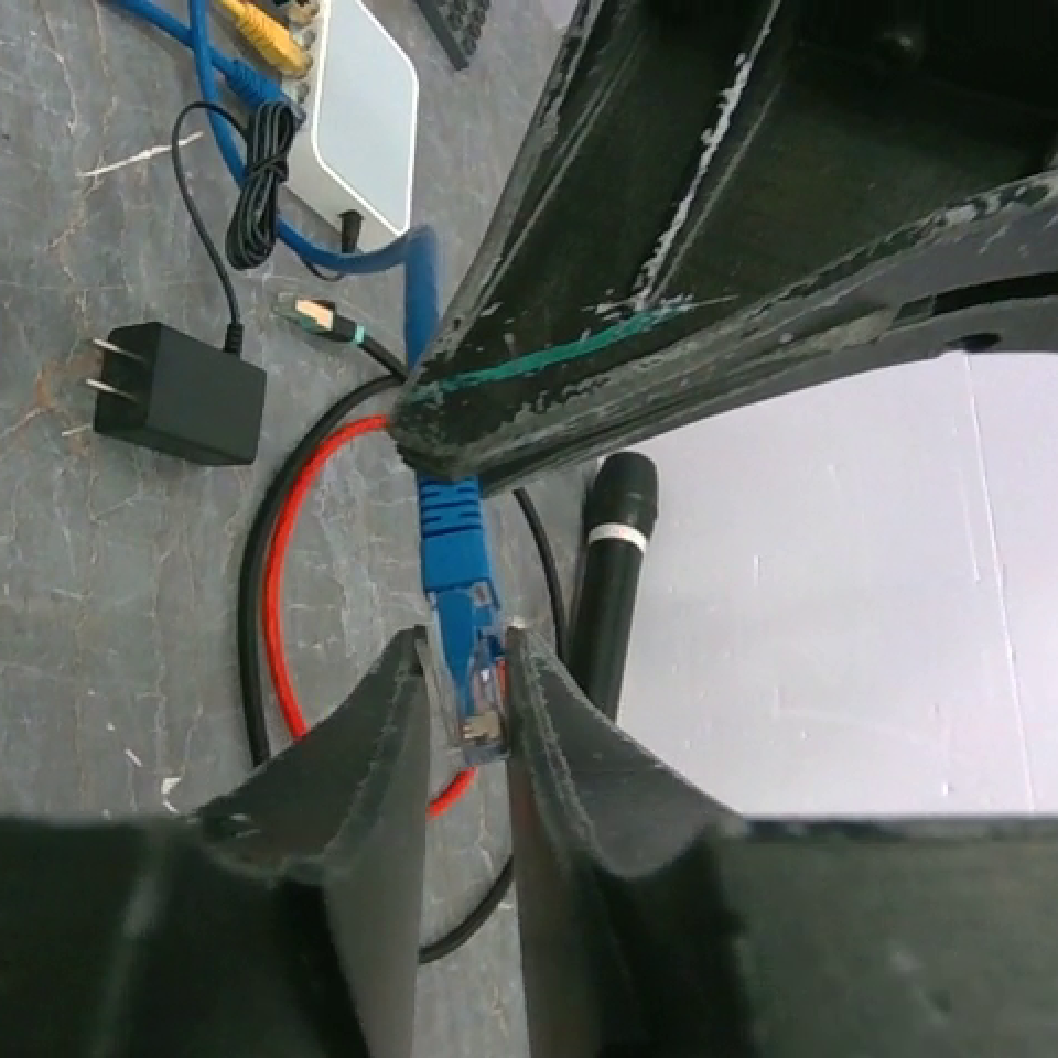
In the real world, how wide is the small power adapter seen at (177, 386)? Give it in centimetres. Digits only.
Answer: 3.8
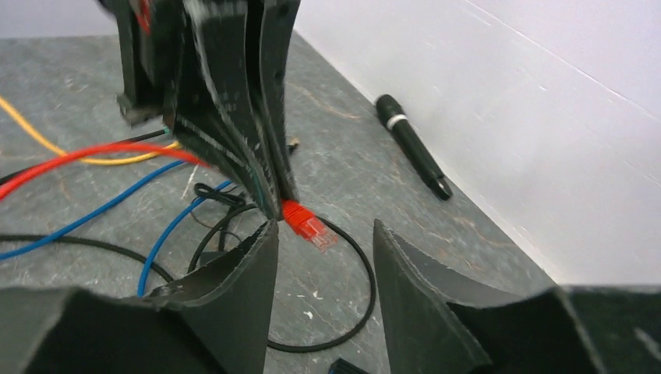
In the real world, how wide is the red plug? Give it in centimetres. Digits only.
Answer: 1.4
